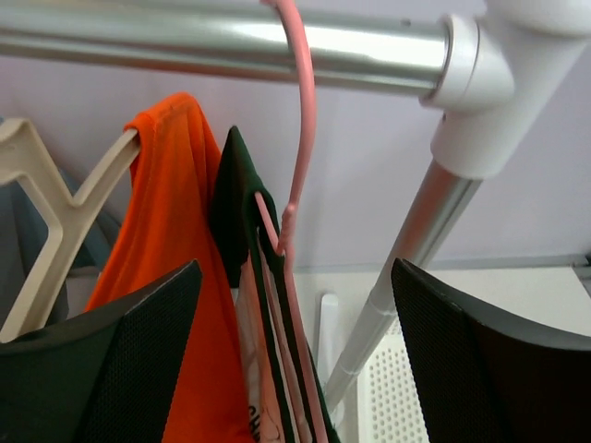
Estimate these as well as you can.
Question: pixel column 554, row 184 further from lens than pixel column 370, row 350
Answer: Yep

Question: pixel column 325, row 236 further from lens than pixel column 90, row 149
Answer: Yep

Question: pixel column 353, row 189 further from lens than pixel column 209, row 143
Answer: Yep

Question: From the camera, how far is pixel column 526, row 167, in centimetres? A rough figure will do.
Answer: Approx. 53 centimetres

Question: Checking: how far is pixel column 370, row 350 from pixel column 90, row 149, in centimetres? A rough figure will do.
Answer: Approx. 39 centimetres

